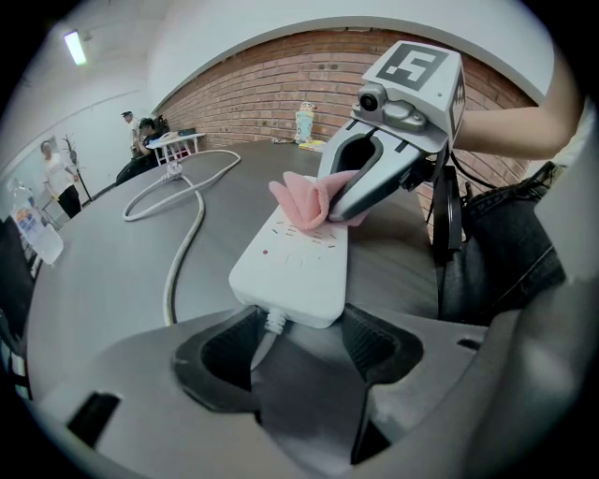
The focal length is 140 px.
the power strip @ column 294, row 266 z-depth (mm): 107
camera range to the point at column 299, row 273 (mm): 102
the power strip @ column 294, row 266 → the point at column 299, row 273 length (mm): 7
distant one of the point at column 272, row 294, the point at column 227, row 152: point at column 227, row 152
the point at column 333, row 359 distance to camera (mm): 83
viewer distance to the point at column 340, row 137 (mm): 135
